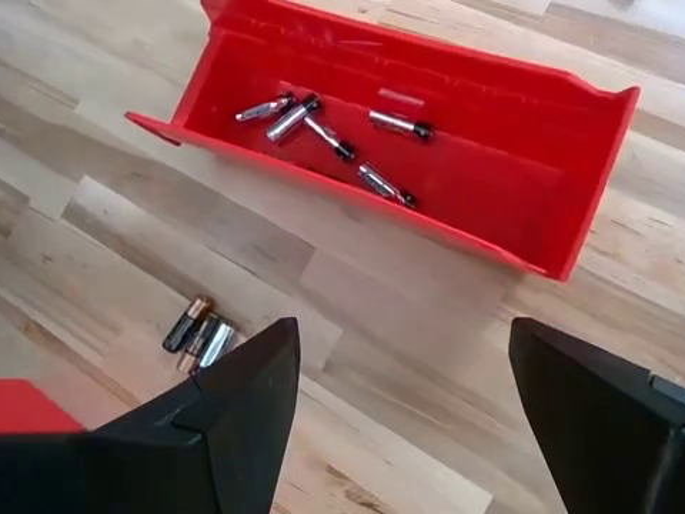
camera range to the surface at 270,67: 36.9 centimeters
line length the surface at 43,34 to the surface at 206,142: 31.7 centimeters
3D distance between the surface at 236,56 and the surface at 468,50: 19.5 centimeters
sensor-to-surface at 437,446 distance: 31.5 centimeters
